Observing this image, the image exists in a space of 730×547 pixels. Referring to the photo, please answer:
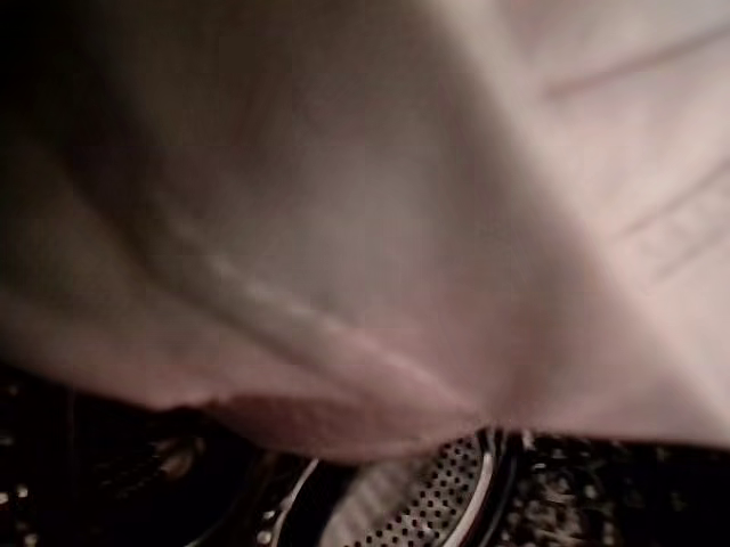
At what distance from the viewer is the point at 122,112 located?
0.100 meters

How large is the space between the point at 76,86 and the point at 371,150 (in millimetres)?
81

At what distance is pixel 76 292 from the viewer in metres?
0.115

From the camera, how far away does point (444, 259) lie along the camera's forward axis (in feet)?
0.400

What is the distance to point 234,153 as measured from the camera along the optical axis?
102 mm

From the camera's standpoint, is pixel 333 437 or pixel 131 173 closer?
pixel 131 173

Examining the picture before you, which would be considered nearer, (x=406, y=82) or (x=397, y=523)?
(x=406, y=82)

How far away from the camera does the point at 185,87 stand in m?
0.094

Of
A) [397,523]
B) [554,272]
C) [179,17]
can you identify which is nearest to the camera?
[179,17]

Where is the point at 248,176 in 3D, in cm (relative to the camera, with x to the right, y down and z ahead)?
(-2.9, -3.4, 10.5)

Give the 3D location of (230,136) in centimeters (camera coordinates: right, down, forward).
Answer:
(-3.2, -4.3, 10.0)

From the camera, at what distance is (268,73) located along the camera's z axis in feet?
0.317

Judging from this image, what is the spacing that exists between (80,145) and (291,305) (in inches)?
3.04

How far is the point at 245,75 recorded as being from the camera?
3.79 inches

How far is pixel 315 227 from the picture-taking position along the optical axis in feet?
0.370

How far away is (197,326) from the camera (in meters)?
0.123

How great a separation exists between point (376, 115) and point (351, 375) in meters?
0.085

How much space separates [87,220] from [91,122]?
0.092 ft

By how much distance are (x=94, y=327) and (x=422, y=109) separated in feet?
0.404

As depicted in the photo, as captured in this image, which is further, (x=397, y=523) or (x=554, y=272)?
(x=397, y=523)

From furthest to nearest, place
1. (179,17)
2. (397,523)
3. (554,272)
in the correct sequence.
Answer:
(397,523) > (554,272) > (179,17)

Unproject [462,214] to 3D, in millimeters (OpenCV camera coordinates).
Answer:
(38, -25, 118)

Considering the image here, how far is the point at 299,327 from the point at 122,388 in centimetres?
6.5
